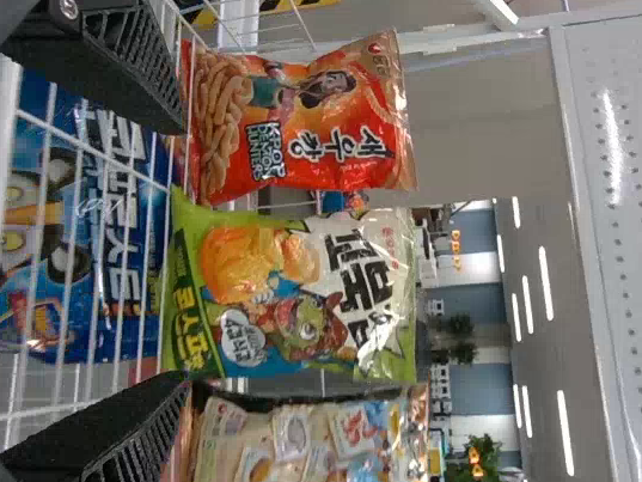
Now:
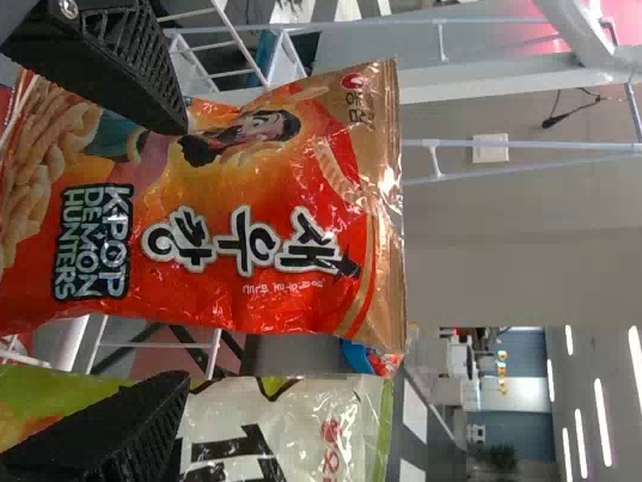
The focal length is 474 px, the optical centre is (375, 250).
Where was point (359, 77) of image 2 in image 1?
[377, 44]
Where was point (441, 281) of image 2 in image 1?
hidden
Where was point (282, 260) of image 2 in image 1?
[358, 152]
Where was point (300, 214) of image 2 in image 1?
[364, 129]
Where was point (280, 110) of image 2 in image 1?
[340, 71]
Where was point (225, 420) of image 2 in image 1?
[344, 228]
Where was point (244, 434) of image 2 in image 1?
[353, 233]
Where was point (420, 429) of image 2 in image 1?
hidden
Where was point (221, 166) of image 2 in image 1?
[322, 108]
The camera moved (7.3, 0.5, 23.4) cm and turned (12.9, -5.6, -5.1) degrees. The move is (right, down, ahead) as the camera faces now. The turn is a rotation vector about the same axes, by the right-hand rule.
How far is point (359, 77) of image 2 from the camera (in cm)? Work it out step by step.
In image 1: (377, 44)
Lens distortion: small
Corrected for the turn = (377, 44) rotated by (-12.9, 5.6, 5.1) degrees = (435, 163)
Disparity in y = 163 - 77 = 86 px
Pixels from centre = 163 - 250 = -87 px
Depth = (focal length · move down - pixels from centre · move ahead) / disparity = (474 · 0.5 - (-87) · 23.4) / 86 = (237 - (-2035.8)) / 86 = 2272.8 / 86 = 26.4 cm
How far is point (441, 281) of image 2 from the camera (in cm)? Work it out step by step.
In image 1: hidden, so can't triangulate
Depth ≈ 169.9 cm
